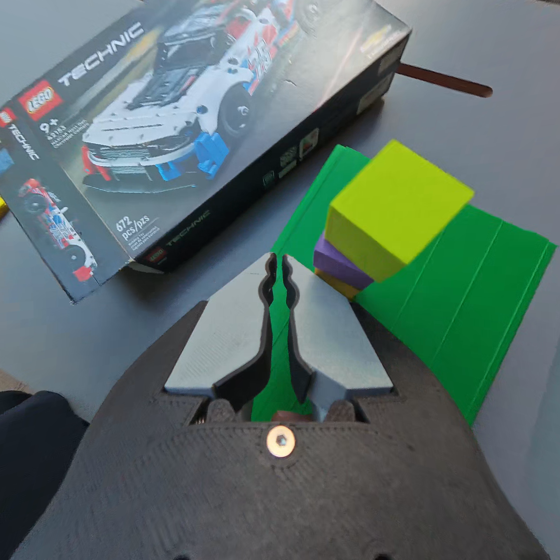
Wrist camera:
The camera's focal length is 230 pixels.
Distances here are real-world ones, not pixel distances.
**Kindly provide the distance between the spot at pixel (14, 268) and the spot at pixel (289, 412). No need to be exact.**
Around 41 centimeters

**Kindly provide the distance between the spot at pixel (415, 277) and the spot at pixel (14, 455). No need to be exact.**
Around 38 centimeters

**Kindly provide the distance between the spot at pixel (111, 128) and the spot at pixel (121, 519). No need to be exact.**
Around 35 centimeters

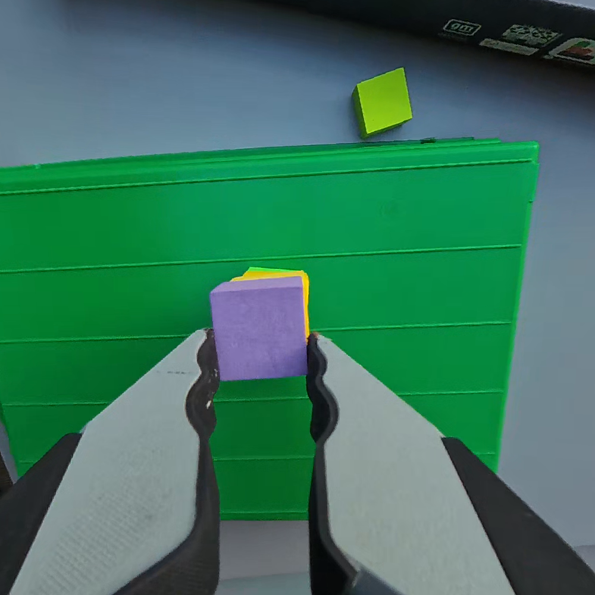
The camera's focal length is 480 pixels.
**Kindly provide the distance between the spot at pixel (487, 212) and the spot at pixel (206, 378). No need to be exact.**
Around 16 centimeters

**Kindly provide the distance between the spot at pixel (329, 487) and the spot at pixel (253, 319). No need to be exact.**
Around 6 centimeters

**Kindly provide the distance between the spot at pixel (218, 329) and the spot at pixel (47, 574). No need to be exact.**
Around 8 centimeters

